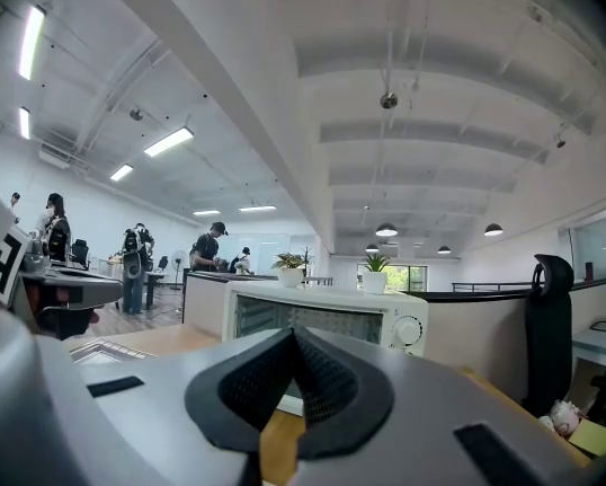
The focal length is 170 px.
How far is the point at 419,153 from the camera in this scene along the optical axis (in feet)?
9.212

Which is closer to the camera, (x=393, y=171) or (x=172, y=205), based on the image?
(x=393, y=171)

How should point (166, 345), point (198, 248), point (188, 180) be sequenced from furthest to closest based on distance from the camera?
point (188, 180) → point (198, 248) → point (166, 345)

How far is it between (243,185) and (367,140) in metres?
3.274

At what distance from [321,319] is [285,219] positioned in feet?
16.322

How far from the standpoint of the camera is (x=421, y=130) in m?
2.315

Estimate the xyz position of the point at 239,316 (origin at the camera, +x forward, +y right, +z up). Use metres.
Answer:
(0.367, -0.150, -0.173)

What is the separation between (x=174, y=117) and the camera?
2120 millimetres

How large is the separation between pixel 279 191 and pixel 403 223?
13.563 ft

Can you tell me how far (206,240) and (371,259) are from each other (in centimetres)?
232.4

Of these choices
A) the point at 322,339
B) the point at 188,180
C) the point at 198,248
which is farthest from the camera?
the point at 188,180

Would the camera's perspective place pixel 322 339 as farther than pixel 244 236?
No

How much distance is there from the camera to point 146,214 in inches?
153.97

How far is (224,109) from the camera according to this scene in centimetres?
98.2

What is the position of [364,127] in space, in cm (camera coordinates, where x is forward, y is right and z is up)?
(257.5, 107.3, 199.4)

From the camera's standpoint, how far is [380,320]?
0.924 feet

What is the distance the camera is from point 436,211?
4.165 meters

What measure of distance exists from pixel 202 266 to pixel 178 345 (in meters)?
1.848

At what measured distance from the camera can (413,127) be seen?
2313 mm

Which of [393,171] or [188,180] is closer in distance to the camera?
[393,171]

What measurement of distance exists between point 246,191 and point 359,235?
3.894 meters

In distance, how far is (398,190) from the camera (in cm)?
385.3

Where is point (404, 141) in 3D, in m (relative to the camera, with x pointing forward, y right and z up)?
(2.616, 1.864, 1.854)
